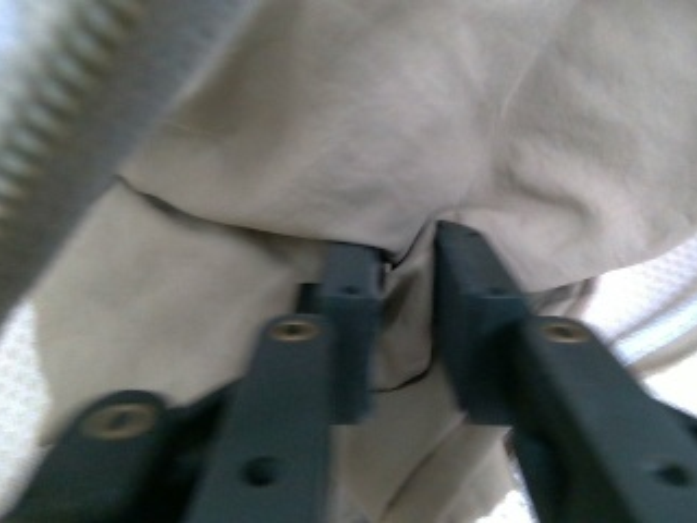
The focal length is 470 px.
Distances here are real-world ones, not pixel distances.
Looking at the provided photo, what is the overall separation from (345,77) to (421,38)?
0.67 inches

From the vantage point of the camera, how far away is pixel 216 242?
0.352ft

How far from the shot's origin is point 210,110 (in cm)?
10.0

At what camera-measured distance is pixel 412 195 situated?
0.10 meters

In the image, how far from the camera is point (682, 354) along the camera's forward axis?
5.17 inches

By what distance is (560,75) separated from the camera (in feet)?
0.32

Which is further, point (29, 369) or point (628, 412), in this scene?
point (29, 369)

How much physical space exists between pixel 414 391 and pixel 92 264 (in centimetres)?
7.6

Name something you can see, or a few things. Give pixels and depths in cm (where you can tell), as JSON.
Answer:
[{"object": "beige cloth", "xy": [401, 120], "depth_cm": 9.2}, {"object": "zipper teeth", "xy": [29, 153]}]

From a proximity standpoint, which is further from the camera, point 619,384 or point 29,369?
point 29,369

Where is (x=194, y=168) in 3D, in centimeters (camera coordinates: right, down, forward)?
(-3.3, -2.0, 10.4)

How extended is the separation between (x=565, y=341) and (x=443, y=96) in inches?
2.08

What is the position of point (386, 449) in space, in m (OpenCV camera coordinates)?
(0.008, 0.039, 0.097)

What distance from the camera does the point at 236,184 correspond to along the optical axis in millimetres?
99

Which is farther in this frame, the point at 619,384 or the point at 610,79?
the point at 610,79

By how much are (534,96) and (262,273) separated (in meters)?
0.07

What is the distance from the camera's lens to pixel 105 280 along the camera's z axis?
10.7 cm

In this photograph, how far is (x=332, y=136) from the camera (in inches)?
3.63
